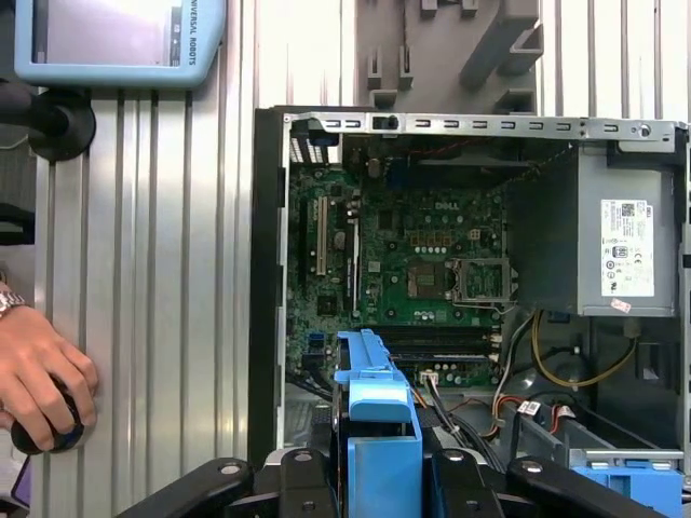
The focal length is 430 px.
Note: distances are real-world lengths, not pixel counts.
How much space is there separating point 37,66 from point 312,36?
0.31m

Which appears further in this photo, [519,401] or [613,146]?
[519,401]

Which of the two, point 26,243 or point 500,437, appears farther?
point 26,243

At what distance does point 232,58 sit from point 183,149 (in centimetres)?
12.3

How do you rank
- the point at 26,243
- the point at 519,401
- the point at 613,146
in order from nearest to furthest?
the point at 613,146 → the point at 519,401 → the point at 26,243

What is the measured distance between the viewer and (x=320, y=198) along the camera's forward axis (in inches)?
18.48

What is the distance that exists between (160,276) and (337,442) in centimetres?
42.5

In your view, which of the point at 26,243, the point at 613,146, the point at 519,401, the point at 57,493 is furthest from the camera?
the point at 26,243

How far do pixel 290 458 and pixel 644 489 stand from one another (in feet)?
1.13

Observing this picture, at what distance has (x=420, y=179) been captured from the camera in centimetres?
39.6

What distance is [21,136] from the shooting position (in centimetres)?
134.4

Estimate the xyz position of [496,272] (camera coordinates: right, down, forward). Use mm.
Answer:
(169, 10, 472)

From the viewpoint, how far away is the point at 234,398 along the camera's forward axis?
0.50m

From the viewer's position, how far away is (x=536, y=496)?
103 mm

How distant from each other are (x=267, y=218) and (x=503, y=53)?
0.30 m

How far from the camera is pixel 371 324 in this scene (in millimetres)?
469

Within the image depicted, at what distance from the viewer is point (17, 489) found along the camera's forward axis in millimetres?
632

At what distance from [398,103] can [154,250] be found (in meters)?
0.33

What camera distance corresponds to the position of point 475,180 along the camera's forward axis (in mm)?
394

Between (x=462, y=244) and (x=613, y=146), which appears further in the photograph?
(x=462, y=244)

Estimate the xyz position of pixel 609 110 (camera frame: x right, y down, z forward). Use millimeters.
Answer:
(318, -183, 506)

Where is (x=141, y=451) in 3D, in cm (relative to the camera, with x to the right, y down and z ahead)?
(-23.2, 21.7, 49.1)

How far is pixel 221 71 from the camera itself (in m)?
0.51
